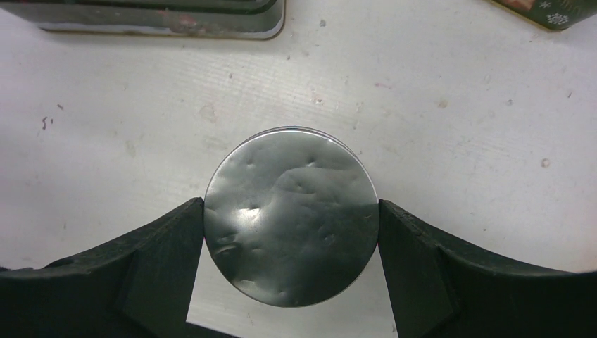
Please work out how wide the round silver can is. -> 3.1 inches
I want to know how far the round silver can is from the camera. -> 5.4 inches
